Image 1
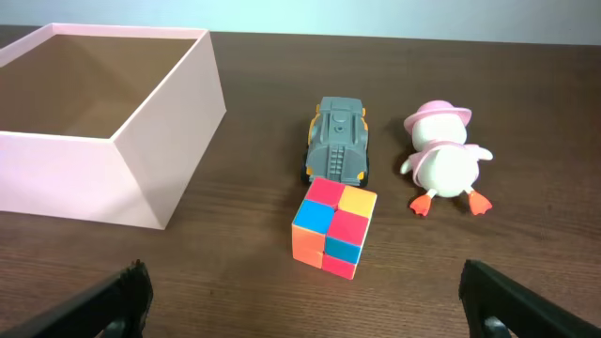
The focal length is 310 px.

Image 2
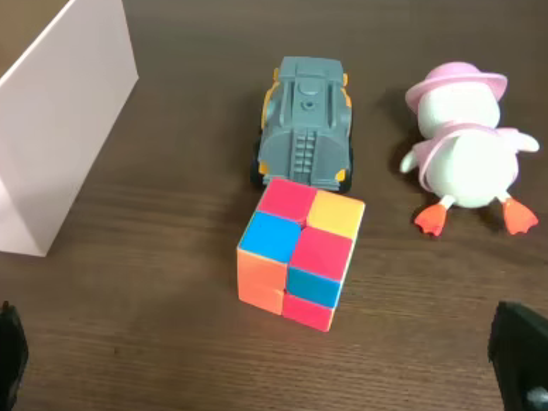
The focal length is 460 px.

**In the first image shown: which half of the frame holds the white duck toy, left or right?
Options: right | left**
right

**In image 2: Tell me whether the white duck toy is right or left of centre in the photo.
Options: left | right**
right

